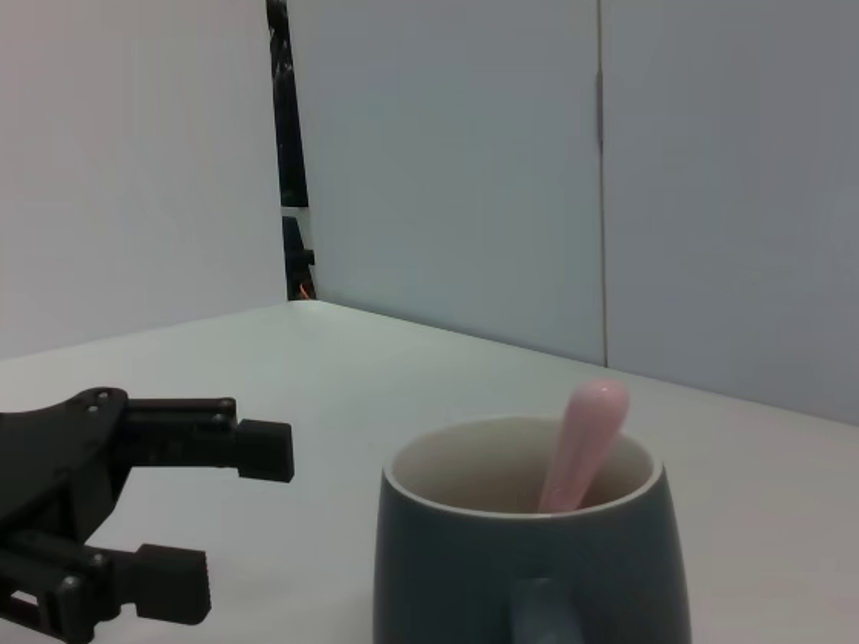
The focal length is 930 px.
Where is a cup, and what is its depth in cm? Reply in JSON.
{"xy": [531, 568], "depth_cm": 23.2}
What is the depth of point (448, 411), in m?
0.575
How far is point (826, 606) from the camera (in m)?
0.338
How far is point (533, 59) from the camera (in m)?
0.646
